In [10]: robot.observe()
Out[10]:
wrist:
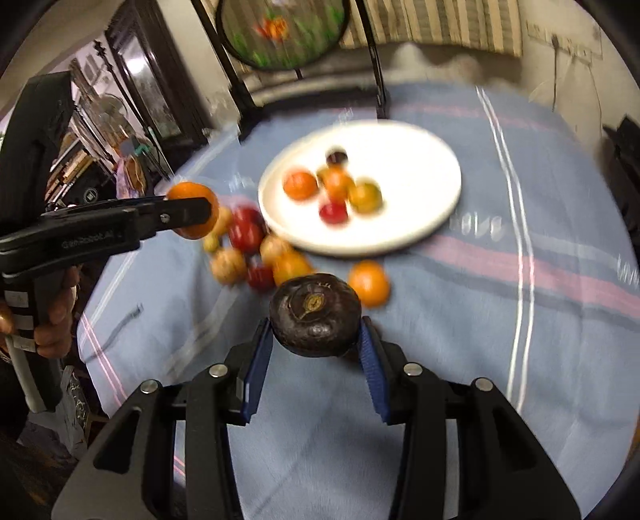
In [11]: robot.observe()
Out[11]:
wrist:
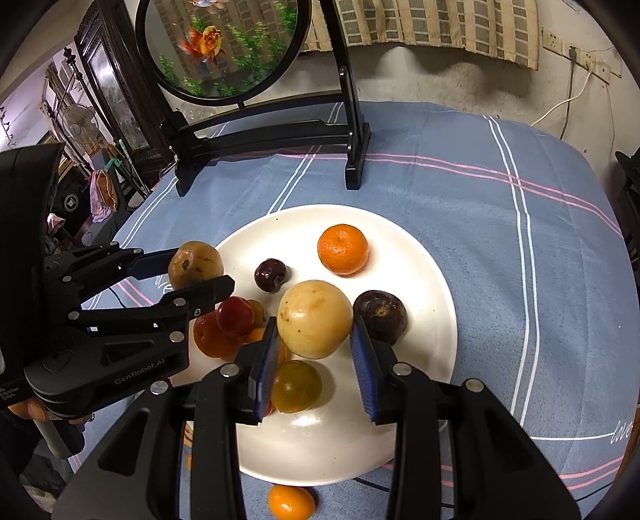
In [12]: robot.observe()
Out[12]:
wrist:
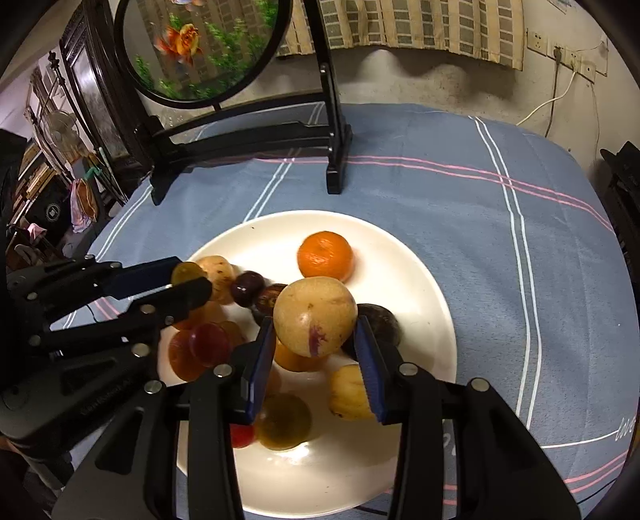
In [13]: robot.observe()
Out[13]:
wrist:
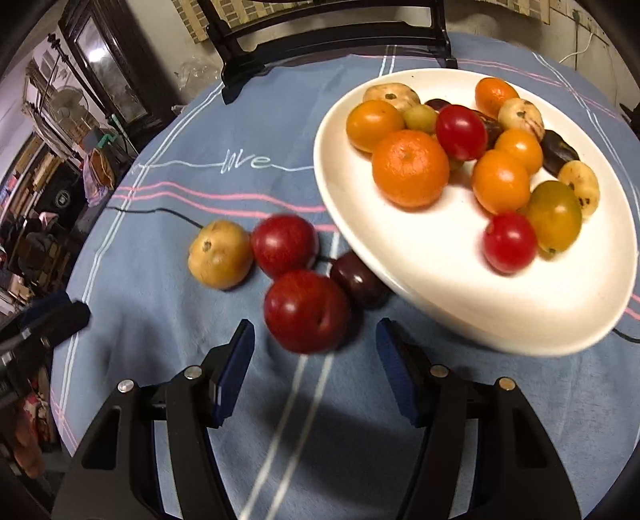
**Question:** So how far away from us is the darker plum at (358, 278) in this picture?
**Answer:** approximately 11.4 cm

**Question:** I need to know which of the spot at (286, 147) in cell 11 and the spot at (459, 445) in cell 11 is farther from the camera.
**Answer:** the spot at (286, 147) in cell 11

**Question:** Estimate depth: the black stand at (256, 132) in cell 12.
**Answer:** approximately 32.0 cm

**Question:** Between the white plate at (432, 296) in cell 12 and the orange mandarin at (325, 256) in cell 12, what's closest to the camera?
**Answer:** the white plate

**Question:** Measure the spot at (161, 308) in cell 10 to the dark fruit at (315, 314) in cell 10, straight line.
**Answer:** approximately 28.2 cm

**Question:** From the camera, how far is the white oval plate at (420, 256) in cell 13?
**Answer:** approximately 11.9 cm

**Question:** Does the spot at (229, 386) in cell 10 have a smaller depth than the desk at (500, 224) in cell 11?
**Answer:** yes

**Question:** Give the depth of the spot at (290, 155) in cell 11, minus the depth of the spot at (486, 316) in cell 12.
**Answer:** 22.3 cm

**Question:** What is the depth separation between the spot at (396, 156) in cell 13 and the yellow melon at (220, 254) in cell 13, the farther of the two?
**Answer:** approximately 2.4 cm

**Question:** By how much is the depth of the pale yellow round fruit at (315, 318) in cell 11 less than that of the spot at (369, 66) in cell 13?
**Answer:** 15.5 cm

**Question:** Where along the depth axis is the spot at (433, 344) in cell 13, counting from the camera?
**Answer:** approximately 10.8 cm

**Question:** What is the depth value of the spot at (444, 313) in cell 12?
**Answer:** approximately 14.9 cm

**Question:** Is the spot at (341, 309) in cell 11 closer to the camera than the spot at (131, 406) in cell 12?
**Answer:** no

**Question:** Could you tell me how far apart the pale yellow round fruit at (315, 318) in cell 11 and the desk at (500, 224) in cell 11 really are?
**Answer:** approximately 23.1 cm

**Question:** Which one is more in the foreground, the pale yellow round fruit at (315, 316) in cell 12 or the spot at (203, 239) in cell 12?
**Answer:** the pale yellow round fruit at (315, 316) in cell 12

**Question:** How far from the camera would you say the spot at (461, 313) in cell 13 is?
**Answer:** approximately 8.3 cm

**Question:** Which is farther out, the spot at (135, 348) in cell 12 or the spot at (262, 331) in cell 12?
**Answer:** the spot at (262, 331) in cell 12

